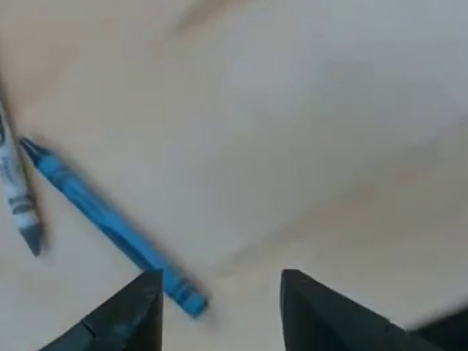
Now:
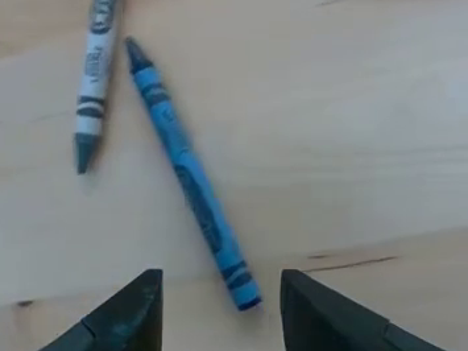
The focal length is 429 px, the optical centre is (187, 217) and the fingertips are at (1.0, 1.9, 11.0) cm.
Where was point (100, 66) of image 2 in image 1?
[12, 171]
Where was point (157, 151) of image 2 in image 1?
[83, 220]
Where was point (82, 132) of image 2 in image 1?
[24, 226]
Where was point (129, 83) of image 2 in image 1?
[39, 175]
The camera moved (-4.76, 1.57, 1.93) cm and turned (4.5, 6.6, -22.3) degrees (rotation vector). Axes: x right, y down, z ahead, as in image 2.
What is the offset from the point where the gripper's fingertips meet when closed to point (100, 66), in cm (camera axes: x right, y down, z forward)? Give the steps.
Same point in image 1: (12, 171)
Lens distortion: small
Corrected for the turn = (12, 171) rotated by (-4.5, -6.6, 22.3) degrees = (-19, 127)
Parallax in x = -19 - 100 = -119 px
Pixels from centre = -19 - 187 = -206 px
Depth = (focal length × move right - pixels from centre × move ahead) / parallax = (429 × (-4.76) - (-206) × 1.93) / (-119) = (-2042.04 - (-397.58)) / (-119) = -1644.46 / (-119) = 13.8 cm
Right of the camera = (x - centre x) × depth / focal length = (100 - 187) × 13.8 / 429 = -2.8 cm
Down from the camera = (y - centre y) × depth / focal length = (66 - 217) × 13.8 / 429 = -4.9 cm
Offset = (right, down, depth) - fingertips = (-2.8, -4.9, 13.8) - (1.0, 1.9, 11.0) = (-3.8, -6.8, 2.8) cm
Would the fingertips close on that exact spot? no
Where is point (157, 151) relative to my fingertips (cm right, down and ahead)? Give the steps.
Same point in image 1: (83, 220)
Lens distortion: small
Corrected for the turn = (83, 220) rotated by (-4.5, -6.6, 22.3) degrees = (31, 203)
Parallax in x = 31 - 157 = -126 px
Pixels from centre = 31 - 187 = -156 px
Depth = (focal length × move right - pixels from centre × move ahead) / parallax = (429 × (-4.76) - (-156) × 1.93) / (-126) = (-2042.04 - (-301.08)) / (-126) = -1740.96 / (-126) = 13.8 cm
Right of the camera = (x - centre x) × depth / focal length = (157 - 187) × 13.8 / 429 = -1.0 cm
Down from the camera = (y - centre y) × depth / focal length = (151 - 217) × 13.8 / 429 = -2.1 cm
Offset = (right, down, depth) - fingertips = (-1.0, -2.1, 13.8) - (1.0, 1.9, 11.0) = (-2.0, -4.0, 2.8) cm
Would the fingertips close on that exact spot? no
